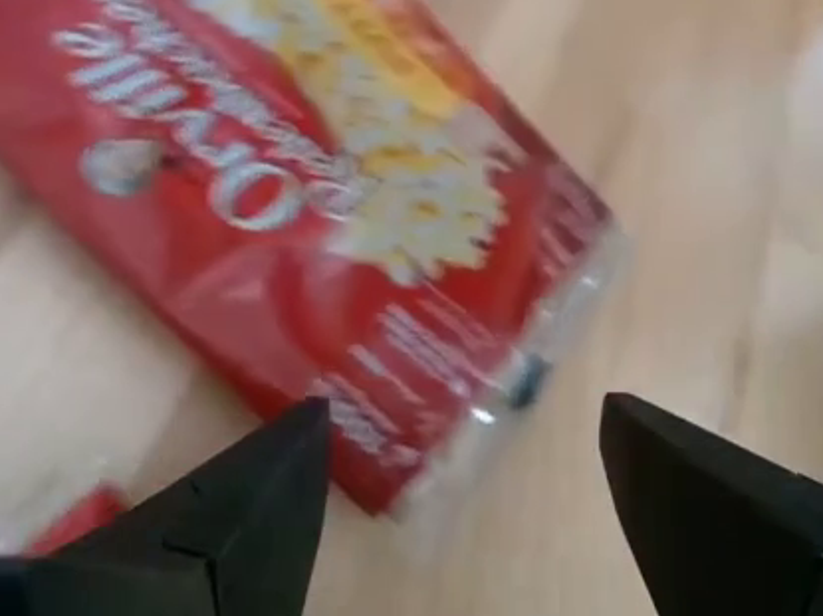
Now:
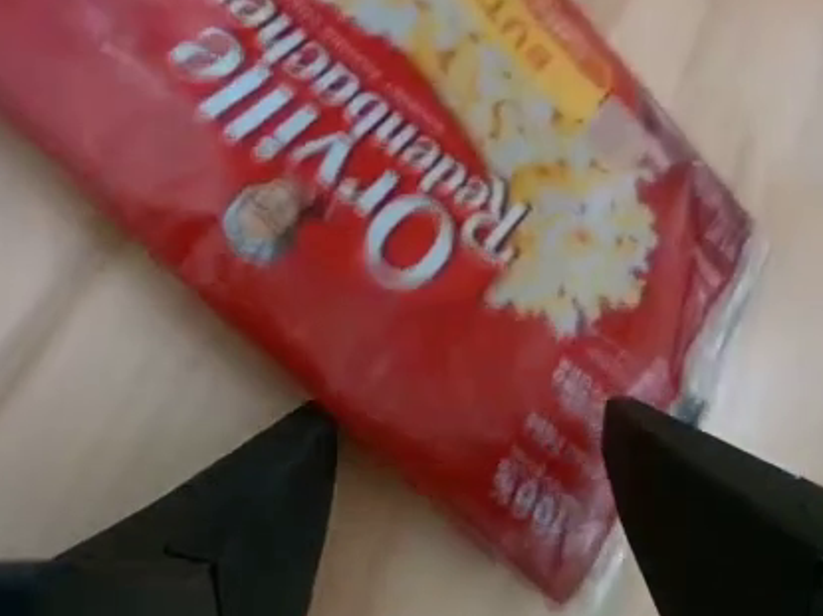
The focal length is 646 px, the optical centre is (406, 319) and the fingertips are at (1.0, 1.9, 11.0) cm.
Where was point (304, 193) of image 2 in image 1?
[162, 149]
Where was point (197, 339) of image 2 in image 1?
[66, 271]
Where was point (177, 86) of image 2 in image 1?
[52, 58]
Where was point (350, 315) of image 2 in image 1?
[198, 242]
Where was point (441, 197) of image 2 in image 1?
[292, 165]
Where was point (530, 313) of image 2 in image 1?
[369, 264]
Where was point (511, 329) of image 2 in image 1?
[349, 274]
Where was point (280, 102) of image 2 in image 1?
[148, 79]
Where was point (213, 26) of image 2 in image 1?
[93, 21]
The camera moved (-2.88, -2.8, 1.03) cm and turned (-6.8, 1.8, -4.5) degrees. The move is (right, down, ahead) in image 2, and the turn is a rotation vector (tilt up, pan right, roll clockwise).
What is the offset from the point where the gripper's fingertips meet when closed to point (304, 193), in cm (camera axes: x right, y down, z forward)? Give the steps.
Match in image 1: (162, 149)
Lens distortion: small
Without the rotation = (162, 149) rotated by (6.8, -1.8, 4.5) degrees = (146, 40)
Shift in x = 146 − 304 = -158 px
Pixels from centre = 146 − 406 = -260 px
Depth = (focal length × move right − pixels from centre × move ahead) ÷ shift = (646 × (-2.88) − (-260) × 1.03) ÷ (-158) = (-1860.48 − (-267.8)) ÷ (-158) = -1592.68 ÷ (-158) = 10.1 cm
Right of the camera = (x − centre x) × depth ÷ focal length = (304 − 406) × 10.1 ÷ 646 = -1.6 cm
Down from the camera = (y − centre y) × depth ÷ focal length = (193 − 319) × 10.1 ÷ 646 = -2.0 cm
Offset = (right, down, depth) − fingertips = (-1.6, -2.0, 10.1) − (1.0, 1.9, 11.0) = (-2.6, -3.9, -0.9) cm
Between the fingers? no
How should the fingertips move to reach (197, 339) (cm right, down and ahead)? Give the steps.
Match in image 1: (66, 271)
Lens distortion: small
Without the rotation = (66, 271) rotated by (6.8, -1.8, 4.5) degrees = (41, 163)
Shift in y = 163 − 339 = -176 px
Pixels from centre = 163 − 319 = -156 px
Depth = (focal length × move down − pixels from centre × move ahead) ÷ shift = (646 × (-2.8) − (-156) × 1.03) ÷ (-176) = (-1808.8 − (-160.68)) ÷ (-176) = -1648.12 ÷ (-176) = 9.4 cm
Right of the camera = (x − centre x) × depth ÷ focal length = (197 − 406) × 9.4 ÷ 646 = -3.0 cm
Down from the camera = (y − centre y) × depth ÷ focal length = (339 − 319) × 9.4 ÷ 646 = 0.3 cm
Offset = (right, down, depth) − fingertips = (-3.0, 0.3, 9.4) − (1.0, 1.9, 11.0) = (-4.0, -1.6, -1.6) cm
Between the fingers? no
